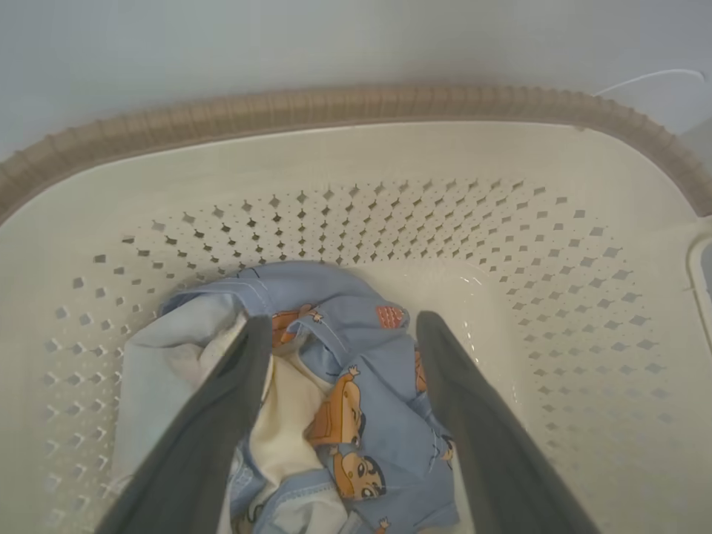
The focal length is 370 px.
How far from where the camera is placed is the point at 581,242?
0.610ft

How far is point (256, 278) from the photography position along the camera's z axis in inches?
7.95

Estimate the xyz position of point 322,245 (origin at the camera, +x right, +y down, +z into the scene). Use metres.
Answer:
(-0.019, -0.012, 0.203)

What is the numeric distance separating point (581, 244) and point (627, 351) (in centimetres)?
5.8

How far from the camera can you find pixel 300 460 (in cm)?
18.6

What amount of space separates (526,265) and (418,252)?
0.065 meters

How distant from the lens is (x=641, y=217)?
0.159 m

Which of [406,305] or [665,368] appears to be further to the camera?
[406,305]

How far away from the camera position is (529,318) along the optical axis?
231mm

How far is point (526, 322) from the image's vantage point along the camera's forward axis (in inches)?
9.21

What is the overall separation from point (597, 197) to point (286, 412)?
186mm

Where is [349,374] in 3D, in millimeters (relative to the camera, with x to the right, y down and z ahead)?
(-3, 59, 199)

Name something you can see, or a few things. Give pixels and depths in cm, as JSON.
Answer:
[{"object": "basket", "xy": [400, 222], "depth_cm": 19.6}, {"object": "clothes", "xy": [326, 297], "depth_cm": 21.7}]

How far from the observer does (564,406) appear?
0.219 metres

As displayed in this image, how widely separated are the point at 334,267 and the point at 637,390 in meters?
0.171

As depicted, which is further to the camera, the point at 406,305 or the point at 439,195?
the point at 406,305

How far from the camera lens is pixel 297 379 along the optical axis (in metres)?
0.198
